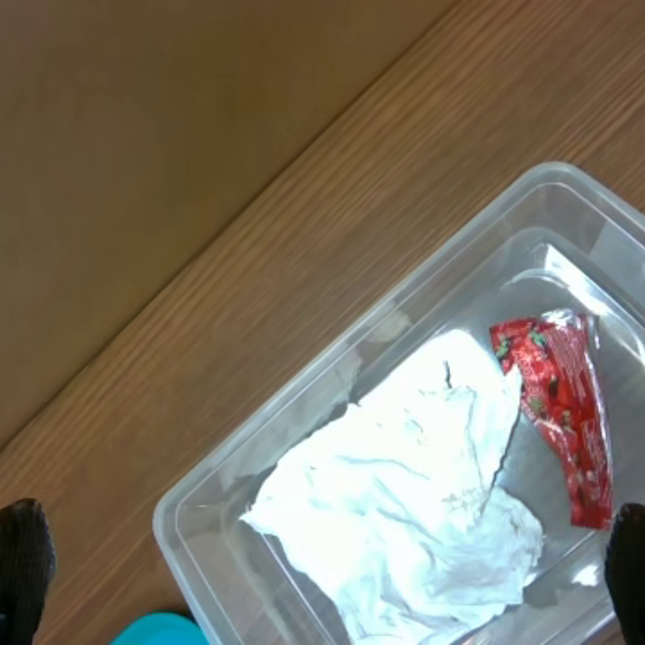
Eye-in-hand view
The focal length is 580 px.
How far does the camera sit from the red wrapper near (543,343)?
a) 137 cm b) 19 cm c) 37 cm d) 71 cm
c
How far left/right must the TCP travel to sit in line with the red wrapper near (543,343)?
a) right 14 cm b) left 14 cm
a
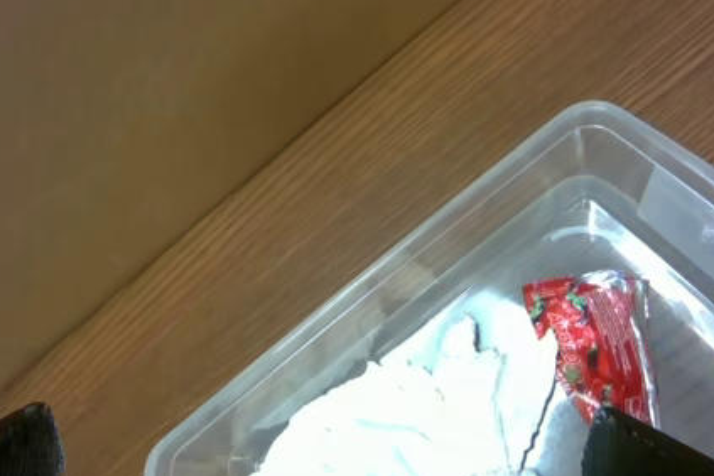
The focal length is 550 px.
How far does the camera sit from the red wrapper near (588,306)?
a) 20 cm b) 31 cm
b
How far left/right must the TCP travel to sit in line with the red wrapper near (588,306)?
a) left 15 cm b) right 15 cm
b
